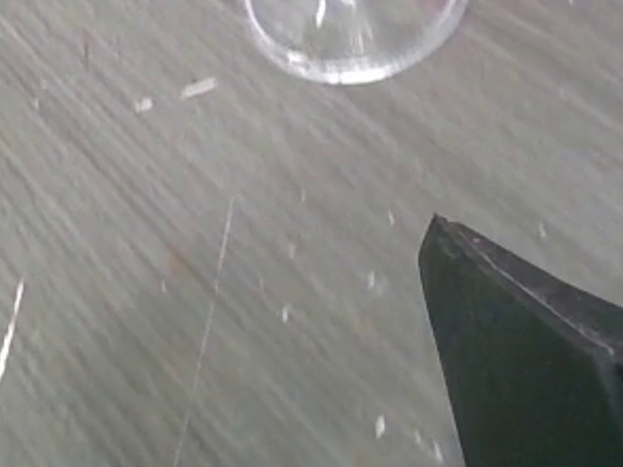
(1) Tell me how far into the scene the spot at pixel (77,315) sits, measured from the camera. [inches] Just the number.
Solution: 8.5
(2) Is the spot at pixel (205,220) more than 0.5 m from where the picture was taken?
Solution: Nope
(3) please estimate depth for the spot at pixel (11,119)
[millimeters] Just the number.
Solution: 244
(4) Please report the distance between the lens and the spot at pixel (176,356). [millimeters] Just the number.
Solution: 207
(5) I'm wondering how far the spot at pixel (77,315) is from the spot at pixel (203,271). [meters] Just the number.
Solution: 0.035
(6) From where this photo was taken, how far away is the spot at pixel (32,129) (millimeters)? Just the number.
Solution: 242
